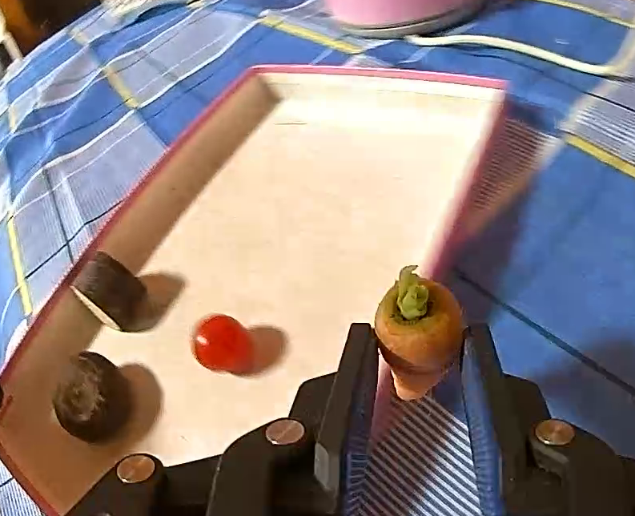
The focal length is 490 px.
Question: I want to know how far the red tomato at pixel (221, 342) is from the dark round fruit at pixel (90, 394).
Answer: Roughly 2.8 inches.

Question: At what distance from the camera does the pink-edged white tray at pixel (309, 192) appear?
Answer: Roughly 11.0 inches.

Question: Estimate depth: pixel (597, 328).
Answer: Roughly 7.2 inches.

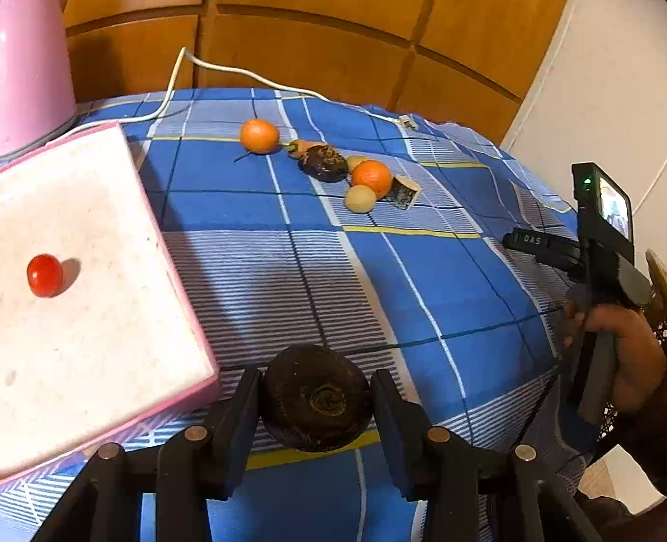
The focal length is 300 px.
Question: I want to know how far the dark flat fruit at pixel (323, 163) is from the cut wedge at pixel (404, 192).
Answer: Roughly 3.3 inches.

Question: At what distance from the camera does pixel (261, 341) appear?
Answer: Roughly 6.0 inches.

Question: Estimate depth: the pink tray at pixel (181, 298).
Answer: Roughly 4.7 inches.

